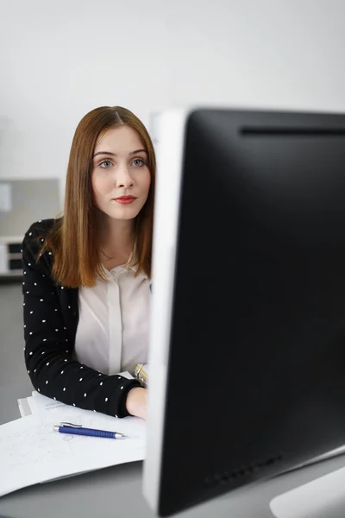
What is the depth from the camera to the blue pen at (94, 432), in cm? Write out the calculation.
Opposite edges: (54, 427), (125, 436)
Actual size across the line of sight: about 11.2 cm
Apparent size = sqrt((125 - 54)^2 + (436 - 427)^2) = 72 px
Focal length: about 540 px
Depth = focal length * actual size / apparent size = 540 * 11.2 / 72 = 84.0 cm
